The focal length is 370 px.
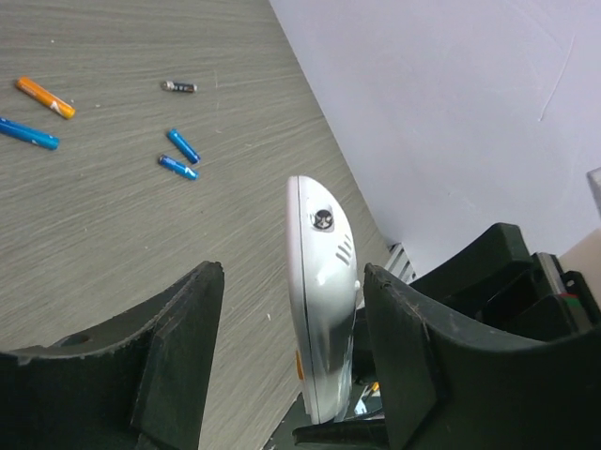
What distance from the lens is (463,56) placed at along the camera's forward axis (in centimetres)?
56.7

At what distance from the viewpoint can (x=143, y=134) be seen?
369 mm

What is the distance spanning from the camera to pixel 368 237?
67.5cm

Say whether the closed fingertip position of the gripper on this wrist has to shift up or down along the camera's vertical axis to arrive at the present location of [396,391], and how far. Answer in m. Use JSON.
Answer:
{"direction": "down", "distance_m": 0.027}

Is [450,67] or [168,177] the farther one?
[450,67]

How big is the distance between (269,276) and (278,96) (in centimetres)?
29.7

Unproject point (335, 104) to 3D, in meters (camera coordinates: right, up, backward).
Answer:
(0.064, 0.230, -0.690)

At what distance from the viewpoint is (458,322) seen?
8.7cm

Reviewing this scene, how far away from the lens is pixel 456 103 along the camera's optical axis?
0.597 m

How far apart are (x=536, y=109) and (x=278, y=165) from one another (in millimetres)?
399

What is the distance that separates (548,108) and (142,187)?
573 millimetres

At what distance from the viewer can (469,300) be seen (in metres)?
0.166

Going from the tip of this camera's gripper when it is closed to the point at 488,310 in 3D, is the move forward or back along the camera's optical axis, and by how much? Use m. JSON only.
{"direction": "forward", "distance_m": 0.023}

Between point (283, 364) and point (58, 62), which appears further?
point (283, 364)

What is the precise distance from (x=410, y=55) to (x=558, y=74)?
214 mm

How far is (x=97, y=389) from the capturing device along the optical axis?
0.186 ft

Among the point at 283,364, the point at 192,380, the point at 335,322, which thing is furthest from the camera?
the point at 283,364

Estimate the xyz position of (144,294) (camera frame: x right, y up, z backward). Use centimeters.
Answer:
(-13.8, -6.0, -32.3)

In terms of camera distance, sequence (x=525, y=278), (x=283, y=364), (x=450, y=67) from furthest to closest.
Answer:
(x=450, y=67) > (x=283, y=364) > (x=525, y=278)

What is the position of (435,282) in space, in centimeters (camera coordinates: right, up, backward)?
(6.4, -2.7, -17.5)

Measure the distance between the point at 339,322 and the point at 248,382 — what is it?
291mm

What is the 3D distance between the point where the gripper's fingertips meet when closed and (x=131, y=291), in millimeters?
222

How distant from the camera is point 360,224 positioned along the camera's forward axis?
664 mm

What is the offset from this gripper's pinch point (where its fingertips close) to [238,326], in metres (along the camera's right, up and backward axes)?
(-0.063, -0.088, -0.243)

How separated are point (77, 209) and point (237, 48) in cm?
35.1

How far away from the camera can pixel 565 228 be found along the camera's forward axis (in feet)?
1.961

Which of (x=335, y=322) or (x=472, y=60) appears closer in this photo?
(x=335, y=322)
